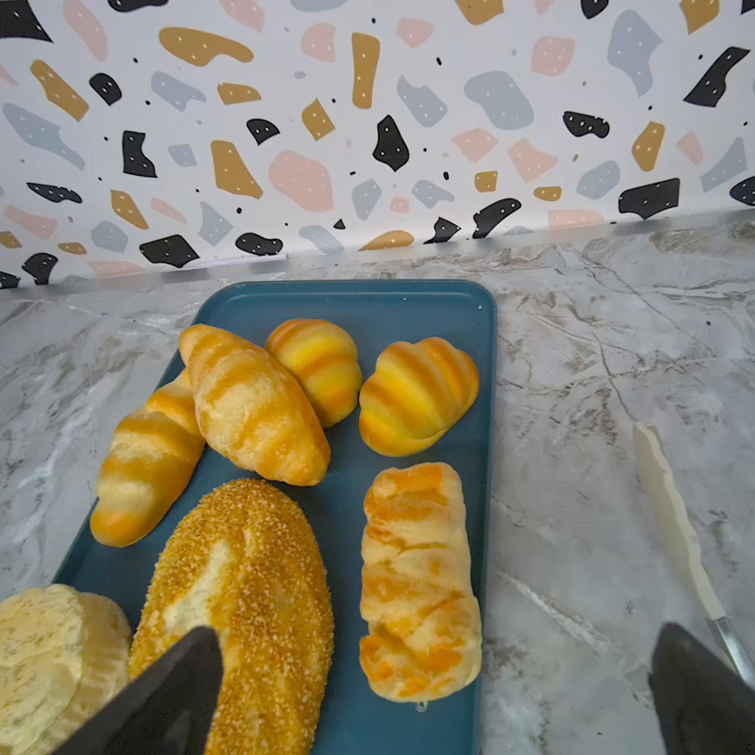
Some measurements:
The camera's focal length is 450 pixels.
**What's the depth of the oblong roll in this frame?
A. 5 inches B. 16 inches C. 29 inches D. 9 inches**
D. 9 inches

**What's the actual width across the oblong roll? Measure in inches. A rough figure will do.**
2 inches

